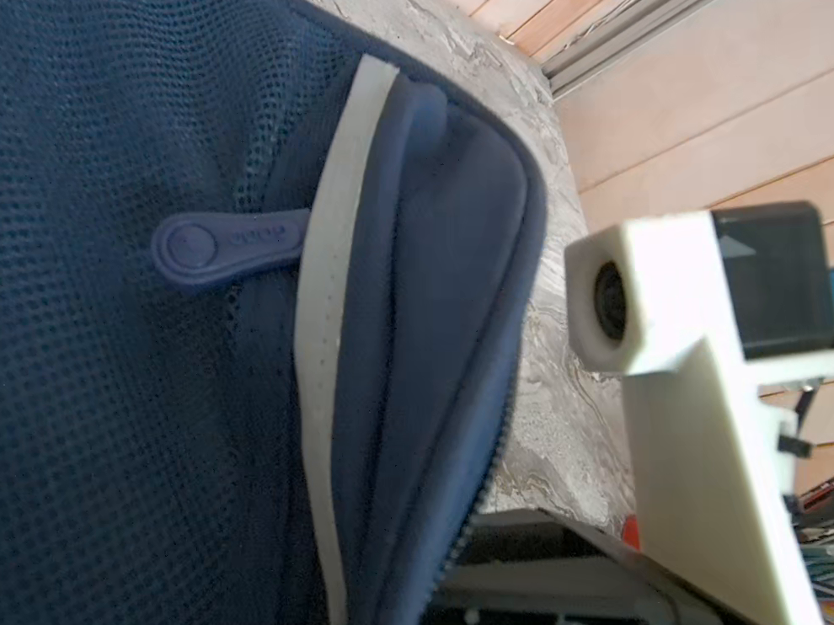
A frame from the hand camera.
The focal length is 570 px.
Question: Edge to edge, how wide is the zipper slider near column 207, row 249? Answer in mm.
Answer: approx. 13 millimeters

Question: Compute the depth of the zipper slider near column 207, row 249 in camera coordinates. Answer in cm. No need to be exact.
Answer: approx. 11 centimeters

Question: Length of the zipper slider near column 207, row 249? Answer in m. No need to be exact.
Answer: approx. 0.03 meters

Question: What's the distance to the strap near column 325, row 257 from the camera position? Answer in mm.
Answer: approx. 109 millimeters

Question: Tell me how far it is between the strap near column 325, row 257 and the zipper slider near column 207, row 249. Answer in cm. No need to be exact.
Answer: approx. 2 centimeters

